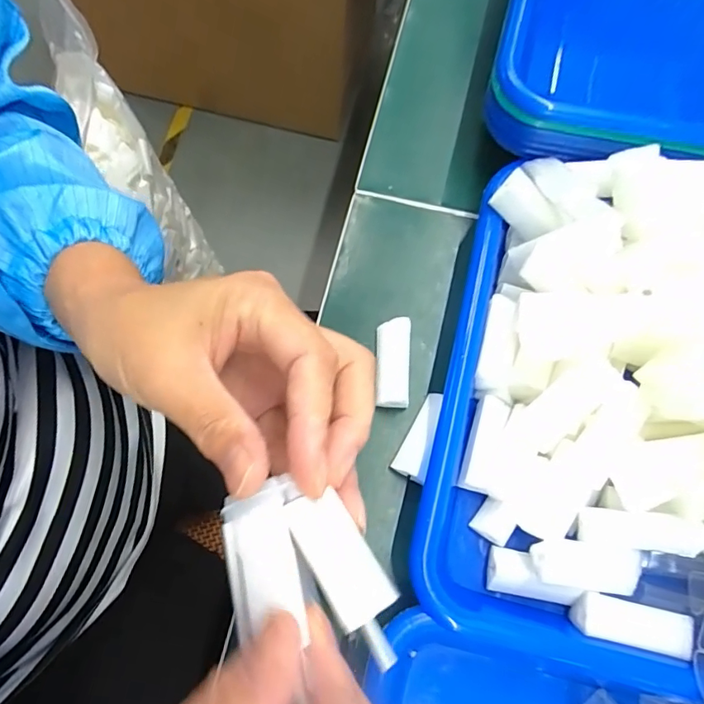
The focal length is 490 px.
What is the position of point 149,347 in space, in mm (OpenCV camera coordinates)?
(-78, 0, 183)

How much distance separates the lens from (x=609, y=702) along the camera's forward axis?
207 millimetres

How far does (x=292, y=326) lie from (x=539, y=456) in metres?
0.138

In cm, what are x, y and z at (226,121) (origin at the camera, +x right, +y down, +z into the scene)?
(-31.6, -55.2, 128.2)

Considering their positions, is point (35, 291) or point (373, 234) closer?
point (35, 291)

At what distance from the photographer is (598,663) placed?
19.2 cm

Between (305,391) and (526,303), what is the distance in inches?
5.03

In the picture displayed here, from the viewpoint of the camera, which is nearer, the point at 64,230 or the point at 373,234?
the point at 64,230

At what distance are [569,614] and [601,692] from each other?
0.038 metres

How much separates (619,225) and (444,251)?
0.284ft

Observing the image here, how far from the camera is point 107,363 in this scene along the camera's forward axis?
185 mm

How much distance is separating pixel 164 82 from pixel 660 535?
134.9 centimetres

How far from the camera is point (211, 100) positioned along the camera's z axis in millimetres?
1259

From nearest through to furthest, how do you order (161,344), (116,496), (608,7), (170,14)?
(161,344), (116,496), (608,7), (170,14)

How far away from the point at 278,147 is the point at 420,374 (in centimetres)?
116.2

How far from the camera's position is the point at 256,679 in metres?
0.117

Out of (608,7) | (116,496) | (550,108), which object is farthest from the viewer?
(608,7)

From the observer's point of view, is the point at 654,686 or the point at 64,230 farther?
the point at 64,230

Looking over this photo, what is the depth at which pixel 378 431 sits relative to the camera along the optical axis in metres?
0.262

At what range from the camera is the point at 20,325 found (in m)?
0.225

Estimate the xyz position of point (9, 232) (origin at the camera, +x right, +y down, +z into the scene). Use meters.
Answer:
(-0.160, -0.054, 0.227)

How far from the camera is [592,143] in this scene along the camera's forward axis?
282 mm

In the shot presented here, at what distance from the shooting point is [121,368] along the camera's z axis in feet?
0.601
